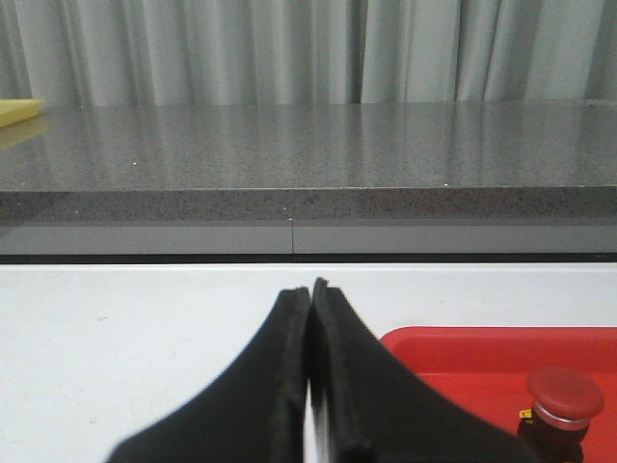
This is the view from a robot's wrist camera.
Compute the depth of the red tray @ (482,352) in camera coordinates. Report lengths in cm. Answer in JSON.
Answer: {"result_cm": 38}
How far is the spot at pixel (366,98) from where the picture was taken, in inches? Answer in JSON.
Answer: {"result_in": 43}
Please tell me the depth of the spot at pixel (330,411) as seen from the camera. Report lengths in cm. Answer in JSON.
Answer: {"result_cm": 8}
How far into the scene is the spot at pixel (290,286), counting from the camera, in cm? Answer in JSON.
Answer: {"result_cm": 53}
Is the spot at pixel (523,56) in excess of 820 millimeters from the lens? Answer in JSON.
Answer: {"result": true}
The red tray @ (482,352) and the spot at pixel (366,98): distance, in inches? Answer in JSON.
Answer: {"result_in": 32}
